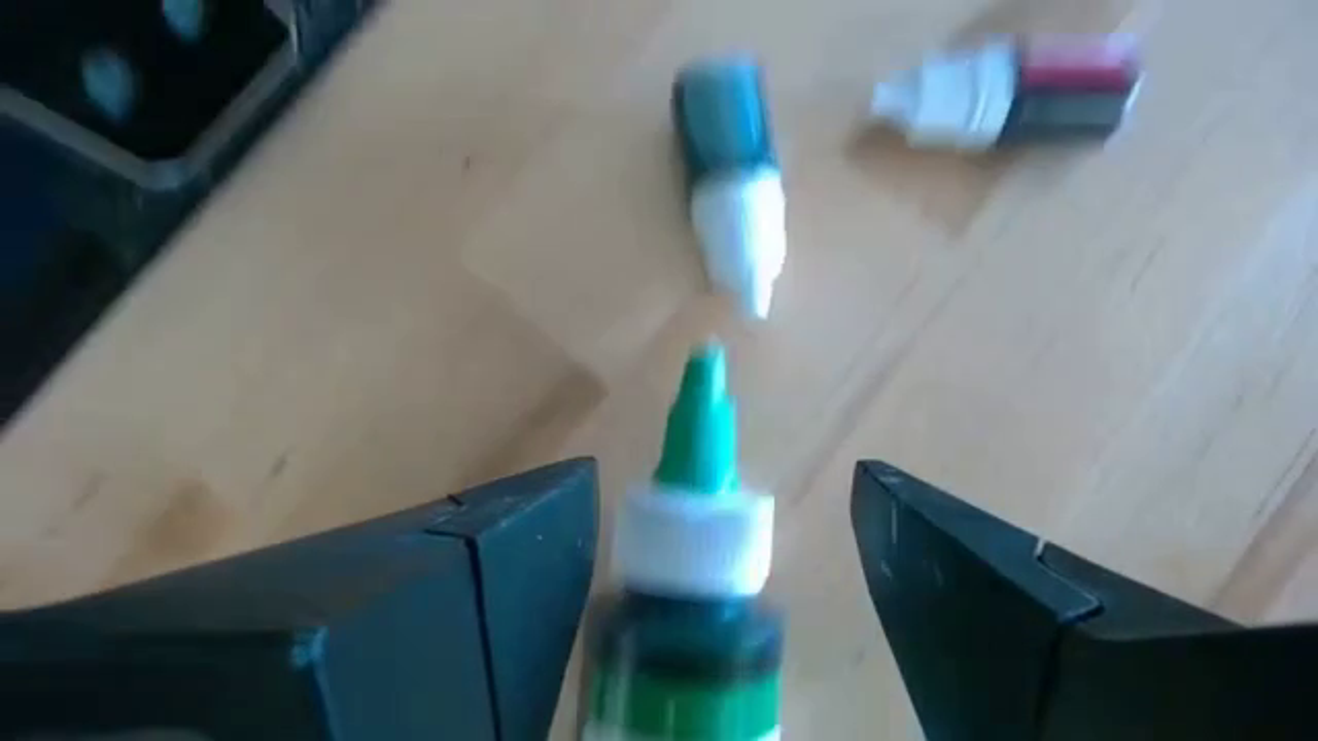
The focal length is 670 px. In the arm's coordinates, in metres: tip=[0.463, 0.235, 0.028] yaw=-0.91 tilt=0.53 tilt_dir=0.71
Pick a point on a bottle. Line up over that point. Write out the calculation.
Bottle: pixel (699, 556)
Spot straight below the gripper: (733, 484)
Gap right in the image ~ -0.006 m
Gap up in the image ~ -0.011 m
Image right, in the arm's axes = (cos(yaw), sin(yaw)) = (cos(-0.91), sin(-0.91)) = (0.614, -0.790)
Image up, in the arm's axes = (-sin(yaw), cos(yaw)) = (0.790, 0.614)
Move = gap right * image right + gap up * image up = -0.006 * (0.614, -0.790) + (-0.011) * (0.790, 0.614) = (-0.012, -0.002) m
Goal = tip + move = (0.463, 0.235) + (-0.012, -0.002) = (0.451, 0.233) m
Length of the move = sqrt((-0.012)**2 + (-0.002)**2) = 0.012 m
Lined up before moving (within 0.02 m)? 0.012 < 0.02, so yes
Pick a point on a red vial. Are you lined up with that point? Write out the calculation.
Red vial: pixel (1051, 93)
Spot straight below the gripper: (733, 484)
Gap right in the image ~ 0.061 m
Gap up in the image ~ 0.073 m
Image right, in the arm's axes = (cos(yaw), sin(yaw)) = (cos(-0.91), sin(-0.91)) = (0.614, -0.790)
Image up, in the arm's axes = (-sin(yaw), cos(yaw)) = (0.790, 0.614)
Move = gap right * image right + gap up * image up = 0.061 * (0.614, -0.790) + 0.073 * (0.790, 0.614) = (0.095, -0.003) m
Goal = tip + move = (0.463, 0.235) + (0.095, -0.003) = (0.558, 0.232) m
Length of the move = sqrt(0.095**2 + (-0.003)**2) = 0.095 m
Lined up (within 0.02 m)? 0.095 >= 0.02, so no
